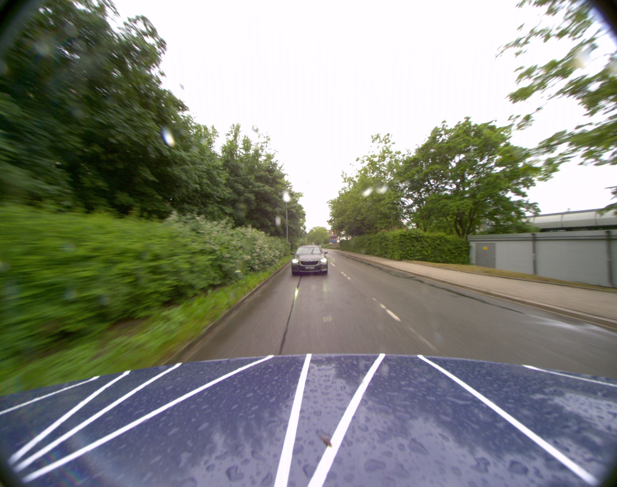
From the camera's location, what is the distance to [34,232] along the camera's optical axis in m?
3.32

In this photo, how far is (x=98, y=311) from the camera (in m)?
3.13

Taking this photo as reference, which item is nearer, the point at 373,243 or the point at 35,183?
the point at 35,183

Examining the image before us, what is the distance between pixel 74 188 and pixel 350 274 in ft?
39.8

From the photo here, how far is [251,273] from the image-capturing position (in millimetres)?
9571

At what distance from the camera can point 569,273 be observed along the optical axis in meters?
12.3

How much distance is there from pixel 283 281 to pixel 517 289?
8504 mm

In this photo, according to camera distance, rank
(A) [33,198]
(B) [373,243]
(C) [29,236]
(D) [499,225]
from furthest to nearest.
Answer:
(B) [373,243], (D) [499,225], (A) [33,198], (C) [29,236]

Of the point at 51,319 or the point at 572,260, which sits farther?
the point at 572,260

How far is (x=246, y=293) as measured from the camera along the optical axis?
6.82m

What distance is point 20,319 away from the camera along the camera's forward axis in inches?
94.6

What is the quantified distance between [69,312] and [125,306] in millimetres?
751

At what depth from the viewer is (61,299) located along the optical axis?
2675 mm

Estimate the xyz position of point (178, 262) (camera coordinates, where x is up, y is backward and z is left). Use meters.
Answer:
(-0.38, -4.92, 2.99)

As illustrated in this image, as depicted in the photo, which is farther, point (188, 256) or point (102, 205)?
point (102, 205)

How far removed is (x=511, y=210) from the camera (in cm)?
1844

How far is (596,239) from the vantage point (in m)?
11.2

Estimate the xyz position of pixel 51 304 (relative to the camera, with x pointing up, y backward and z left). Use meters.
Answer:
(-0.71, -2.62, 3.13)

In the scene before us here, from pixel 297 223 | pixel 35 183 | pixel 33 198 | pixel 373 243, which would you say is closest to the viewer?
pixel 33 198

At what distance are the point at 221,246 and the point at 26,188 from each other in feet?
14.0

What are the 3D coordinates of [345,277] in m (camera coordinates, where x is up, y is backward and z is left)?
(-1.56, -10.84, -1.82)

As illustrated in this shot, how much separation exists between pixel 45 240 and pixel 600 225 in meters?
37.3

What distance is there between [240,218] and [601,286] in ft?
72.2
